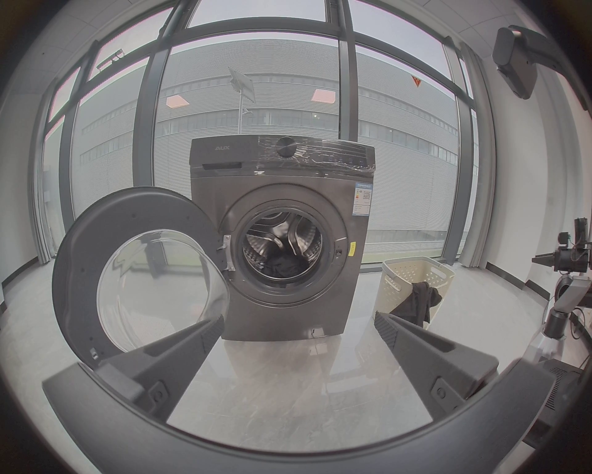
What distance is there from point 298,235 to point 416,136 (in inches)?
53.11

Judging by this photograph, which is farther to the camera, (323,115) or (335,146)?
(323,115)

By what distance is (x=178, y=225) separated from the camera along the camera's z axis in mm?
308

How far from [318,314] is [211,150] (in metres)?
0.718

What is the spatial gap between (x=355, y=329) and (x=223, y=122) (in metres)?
1.520

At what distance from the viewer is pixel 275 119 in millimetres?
926

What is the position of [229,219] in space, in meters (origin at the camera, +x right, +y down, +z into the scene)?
(-0.209, -0.056, 0.483)

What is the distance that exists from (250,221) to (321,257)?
28.4 centimetres

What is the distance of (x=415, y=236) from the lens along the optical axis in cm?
135.4

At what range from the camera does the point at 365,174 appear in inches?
18.76

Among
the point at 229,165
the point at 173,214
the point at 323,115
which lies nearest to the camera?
the point at 173,214

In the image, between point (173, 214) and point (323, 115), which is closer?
point (173, 214)

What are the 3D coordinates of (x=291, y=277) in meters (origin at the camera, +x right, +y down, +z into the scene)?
(-0.017, 0.170, 0.650)

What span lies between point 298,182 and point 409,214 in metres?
1.293

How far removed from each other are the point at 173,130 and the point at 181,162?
0.886 ft

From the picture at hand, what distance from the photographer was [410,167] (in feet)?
3.654

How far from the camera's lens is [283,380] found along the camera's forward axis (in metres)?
0.496

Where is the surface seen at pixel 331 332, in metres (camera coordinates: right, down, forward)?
(0.174, 0.464, 0.693)

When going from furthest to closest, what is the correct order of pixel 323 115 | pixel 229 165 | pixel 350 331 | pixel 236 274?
pixel 323 115, pixel 350 331, pixel 236 274, pixel 229 165

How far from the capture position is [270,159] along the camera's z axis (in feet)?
1.399

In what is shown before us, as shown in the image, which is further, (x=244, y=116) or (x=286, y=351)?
(x=244, y=116)

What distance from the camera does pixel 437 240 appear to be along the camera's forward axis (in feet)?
4.683

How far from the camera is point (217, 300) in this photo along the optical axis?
37.0 cm
